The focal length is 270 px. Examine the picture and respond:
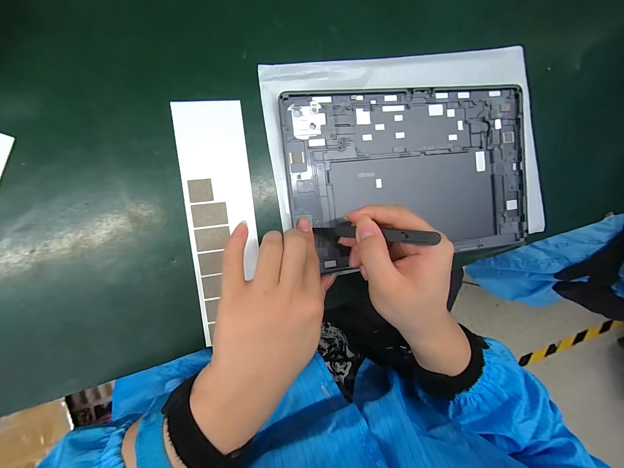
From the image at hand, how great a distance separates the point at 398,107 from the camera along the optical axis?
0.262 meters

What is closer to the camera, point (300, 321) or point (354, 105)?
point (300, 321)

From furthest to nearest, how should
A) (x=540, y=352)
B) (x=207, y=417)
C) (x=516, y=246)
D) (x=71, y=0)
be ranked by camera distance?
(x=540, y=352)
(x=516, y=246)
(x=71, y=0)
(x=207, y=417)

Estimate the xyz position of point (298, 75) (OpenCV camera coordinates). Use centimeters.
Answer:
(-1.2, -14.5, 24.3)

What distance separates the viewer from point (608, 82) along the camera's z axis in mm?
356

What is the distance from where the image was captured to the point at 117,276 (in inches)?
9.04

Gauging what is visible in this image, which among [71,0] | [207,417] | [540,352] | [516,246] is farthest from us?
[540,352]

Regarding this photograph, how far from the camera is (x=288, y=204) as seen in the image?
249mm

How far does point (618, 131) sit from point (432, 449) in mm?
460

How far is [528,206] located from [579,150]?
0.178 m

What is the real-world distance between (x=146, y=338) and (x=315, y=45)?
30.8 cm

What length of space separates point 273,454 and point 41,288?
0.752ft

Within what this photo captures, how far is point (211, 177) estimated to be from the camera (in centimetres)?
23.7

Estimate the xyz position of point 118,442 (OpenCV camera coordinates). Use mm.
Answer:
(-137, 147, 188)

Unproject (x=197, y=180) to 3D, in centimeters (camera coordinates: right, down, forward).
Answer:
(-10.1, -4.7, 23.6)

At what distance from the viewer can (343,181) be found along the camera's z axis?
25.8cm

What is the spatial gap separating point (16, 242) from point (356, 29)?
0.347 metres

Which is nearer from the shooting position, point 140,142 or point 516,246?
point 140,142

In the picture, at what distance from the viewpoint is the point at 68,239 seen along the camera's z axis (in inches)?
8.70

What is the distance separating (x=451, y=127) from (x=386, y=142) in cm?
7.6

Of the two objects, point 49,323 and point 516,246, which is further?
point 516,246

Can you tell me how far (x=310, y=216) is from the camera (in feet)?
0.838

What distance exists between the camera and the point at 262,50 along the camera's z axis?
0.240 metres
